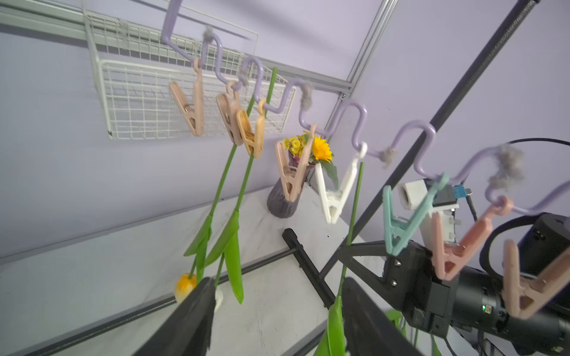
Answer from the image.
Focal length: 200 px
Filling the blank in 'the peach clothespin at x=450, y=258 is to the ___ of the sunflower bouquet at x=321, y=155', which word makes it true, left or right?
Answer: right
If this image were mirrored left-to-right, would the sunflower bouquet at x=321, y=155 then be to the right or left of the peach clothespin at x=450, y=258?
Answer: right
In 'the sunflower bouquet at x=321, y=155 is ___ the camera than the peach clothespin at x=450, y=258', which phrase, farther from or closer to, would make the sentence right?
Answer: farther from
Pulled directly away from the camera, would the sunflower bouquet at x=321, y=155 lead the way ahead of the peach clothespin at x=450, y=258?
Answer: yes
